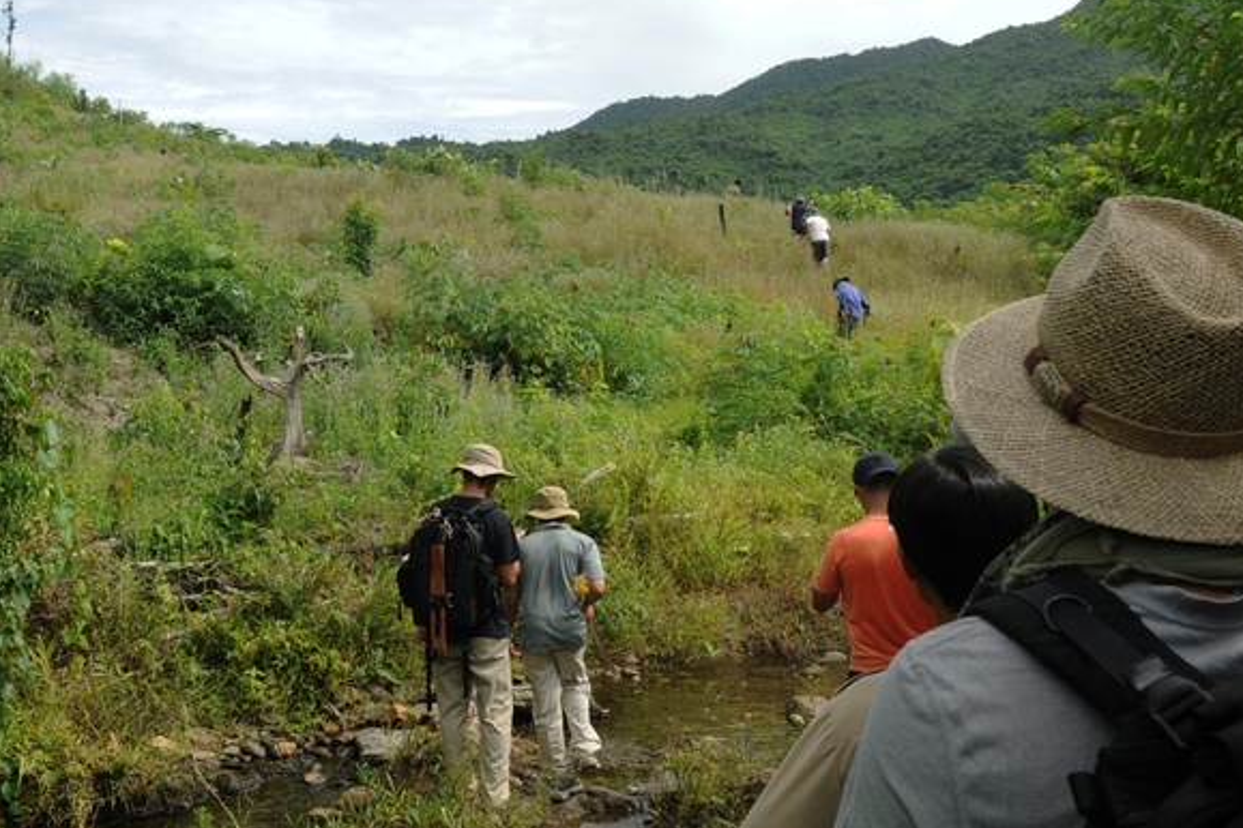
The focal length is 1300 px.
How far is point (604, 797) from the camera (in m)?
6.805
